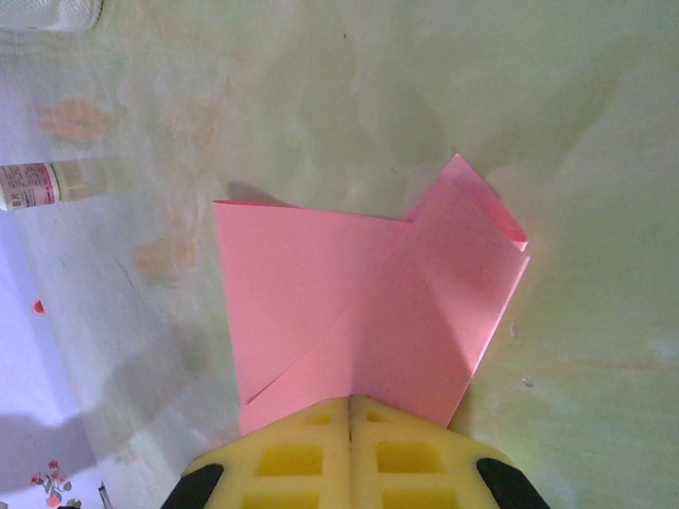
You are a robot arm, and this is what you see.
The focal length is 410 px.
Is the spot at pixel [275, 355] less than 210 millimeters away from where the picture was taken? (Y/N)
Y
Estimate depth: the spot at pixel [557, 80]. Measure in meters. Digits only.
0.05
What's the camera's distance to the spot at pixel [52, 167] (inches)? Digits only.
11
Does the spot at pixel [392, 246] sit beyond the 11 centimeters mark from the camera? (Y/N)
N
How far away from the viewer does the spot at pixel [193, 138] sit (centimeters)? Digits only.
12
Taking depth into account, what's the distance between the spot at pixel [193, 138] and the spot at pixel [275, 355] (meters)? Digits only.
0.07
